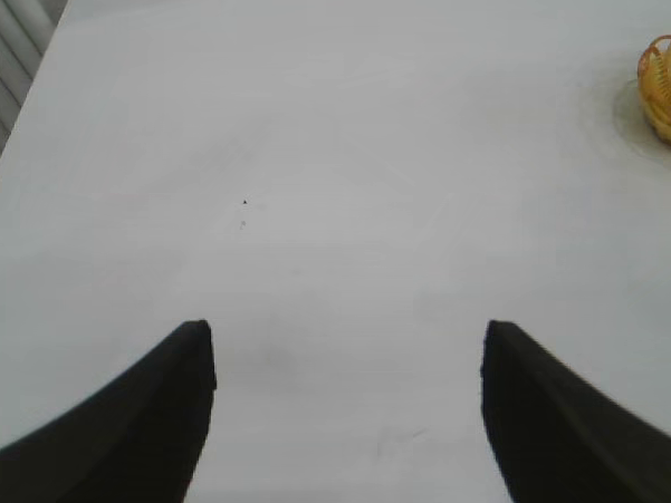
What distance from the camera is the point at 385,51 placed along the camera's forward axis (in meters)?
0.531

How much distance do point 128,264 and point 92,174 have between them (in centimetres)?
10.2

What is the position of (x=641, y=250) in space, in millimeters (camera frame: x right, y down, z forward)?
(210, -1, 393)

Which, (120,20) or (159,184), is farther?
(120,20)

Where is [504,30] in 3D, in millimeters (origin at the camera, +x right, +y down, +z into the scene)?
(158, -208, 535)

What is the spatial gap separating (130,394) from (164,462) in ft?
0.040

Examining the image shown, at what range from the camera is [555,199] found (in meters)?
0.424

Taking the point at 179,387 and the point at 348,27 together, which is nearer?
the point at 179,387

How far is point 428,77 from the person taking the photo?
1.664ft

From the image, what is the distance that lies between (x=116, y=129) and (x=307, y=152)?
171mm

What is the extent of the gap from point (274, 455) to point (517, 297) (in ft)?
0.604

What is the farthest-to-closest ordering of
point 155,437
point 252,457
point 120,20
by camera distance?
point 120,20 → point 252,457 → point 155,437

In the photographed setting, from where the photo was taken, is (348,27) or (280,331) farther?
(348,27)

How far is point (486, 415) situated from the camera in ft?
0.408

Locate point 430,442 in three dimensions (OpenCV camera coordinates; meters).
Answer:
(0.055, 0.110, 0.337)

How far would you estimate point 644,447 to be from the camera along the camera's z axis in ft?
0.262

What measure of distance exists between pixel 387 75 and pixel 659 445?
47.1cm

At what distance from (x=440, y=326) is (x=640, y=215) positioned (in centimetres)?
17.0

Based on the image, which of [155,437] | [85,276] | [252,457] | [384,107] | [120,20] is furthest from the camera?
[120,20]

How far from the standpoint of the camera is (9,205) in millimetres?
463

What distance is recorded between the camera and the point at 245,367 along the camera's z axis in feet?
1.221

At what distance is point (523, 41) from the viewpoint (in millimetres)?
523

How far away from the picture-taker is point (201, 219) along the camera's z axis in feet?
1.447
